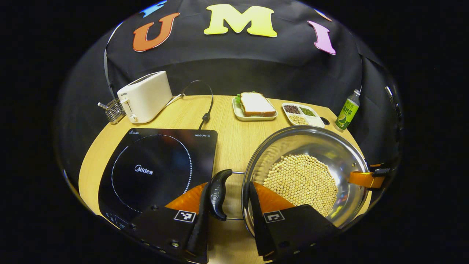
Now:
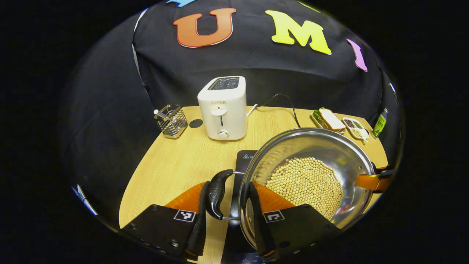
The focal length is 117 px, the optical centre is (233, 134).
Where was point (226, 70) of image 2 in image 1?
[164, 67]
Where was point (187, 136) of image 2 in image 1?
[122, 122]
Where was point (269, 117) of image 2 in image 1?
[186, 104]
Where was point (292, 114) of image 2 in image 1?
[211, 101]
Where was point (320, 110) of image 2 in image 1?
[243, 94]
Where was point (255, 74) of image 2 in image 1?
[186, 67]
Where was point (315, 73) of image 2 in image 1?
[252, 58]
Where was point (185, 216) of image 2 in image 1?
on the gripper
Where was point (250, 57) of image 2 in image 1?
[181, 52]
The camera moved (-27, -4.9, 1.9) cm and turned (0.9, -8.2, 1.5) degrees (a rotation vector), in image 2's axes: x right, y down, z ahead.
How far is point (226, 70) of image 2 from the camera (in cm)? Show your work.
Same point in image 1: (164, 67)
Lens distortion: too large to triangulate
Estimated depth ≈ 45.3 cm
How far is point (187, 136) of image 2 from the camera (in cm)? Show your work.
Same point in image 1: (122, 122)
Lens distortion: too large to triangulate
Estimated depth ≈ 37.2 cm
